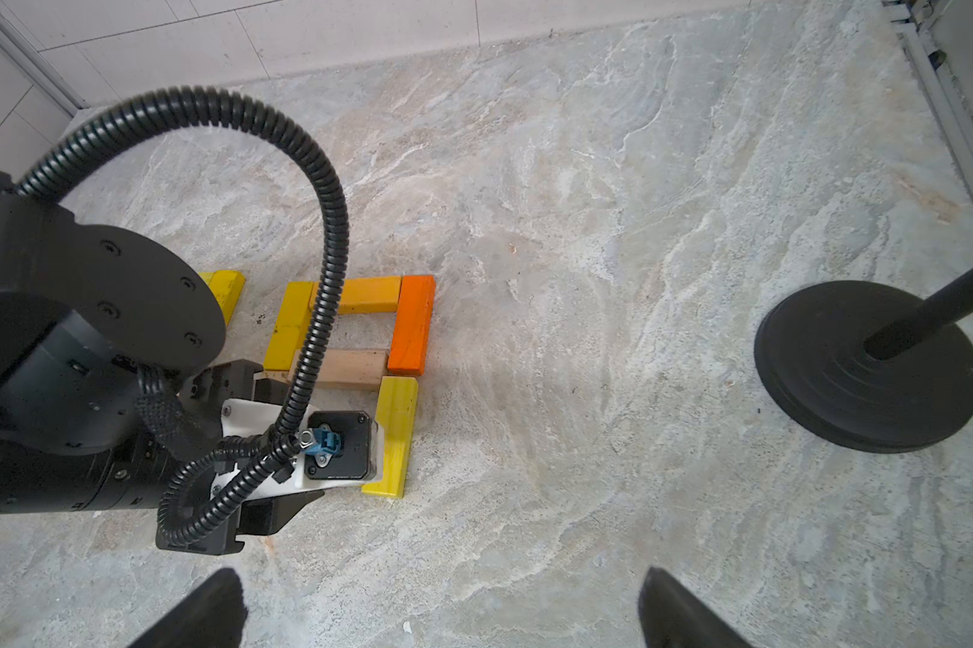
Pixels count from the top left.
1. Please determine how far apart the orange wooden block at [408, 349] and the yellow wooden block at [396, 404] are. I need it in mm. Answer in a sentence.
Between the orange wooden block at [408, 349] and the yellow wooden block at [396, 404], the distance is 46 mm.
